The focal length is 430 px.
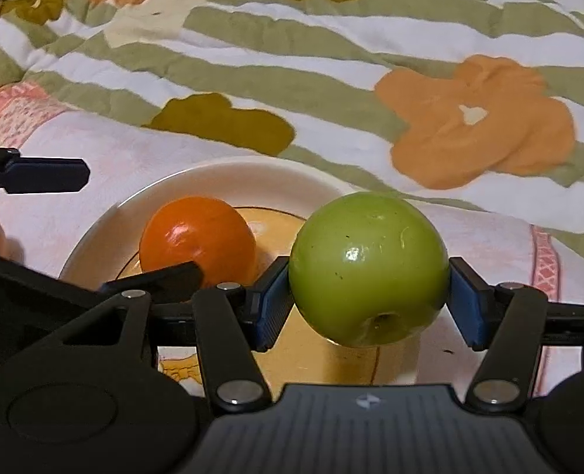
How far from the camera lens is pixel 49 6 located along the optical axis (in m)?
0.904

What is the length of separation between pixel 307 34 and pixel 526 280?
596 millimetres

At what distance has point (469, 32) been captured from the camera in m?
0.575

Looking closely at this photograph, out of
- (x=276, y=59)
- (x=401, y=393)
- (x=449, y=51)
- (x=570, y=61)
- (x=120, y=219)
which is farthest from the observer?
(x=276, y=59)

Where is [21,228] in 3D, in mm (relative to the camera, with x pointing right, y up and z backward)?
(-226, -3, -312)

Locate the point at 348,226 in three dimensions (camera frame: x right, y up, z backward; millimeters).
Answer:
(16, 3, -122)

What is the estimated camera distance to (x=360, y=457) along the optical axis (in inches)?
1.91

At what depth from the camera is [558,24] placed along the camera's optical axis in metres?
0.525

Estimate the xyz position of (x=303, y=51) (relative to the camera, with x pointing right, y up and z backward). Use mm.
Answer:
(12, 295, -654)

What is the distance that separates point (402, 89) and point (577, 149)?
0.255 metres

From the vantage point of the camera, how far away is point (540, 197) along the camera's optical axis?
444mm

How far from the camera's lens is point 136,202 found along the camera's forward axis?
10.21 inches

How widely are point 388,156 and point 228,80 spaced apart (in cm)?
30.9

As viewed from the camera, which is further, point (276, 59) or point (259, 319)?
point (276, 59)

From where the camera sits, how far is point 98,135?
1.177 feet

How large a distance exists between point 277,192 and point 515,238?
0.147 meters

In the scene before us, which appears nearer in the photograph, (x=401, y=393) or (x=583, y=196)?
(x=401, y=393)

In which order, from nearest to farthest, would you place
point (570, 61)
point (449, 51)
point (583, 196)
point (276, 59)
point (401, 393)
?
point (401, 393) < point (583, 196) < point (570, 61) < point (449, 51) < point (276, 59)

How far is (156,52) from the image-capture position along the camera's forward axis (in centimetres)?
76.8

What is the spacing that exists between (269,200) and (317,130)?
0.322 meters

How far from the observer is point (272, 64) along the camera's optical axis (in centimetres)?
65.3

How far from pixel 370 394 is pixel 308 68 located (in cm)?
62.3
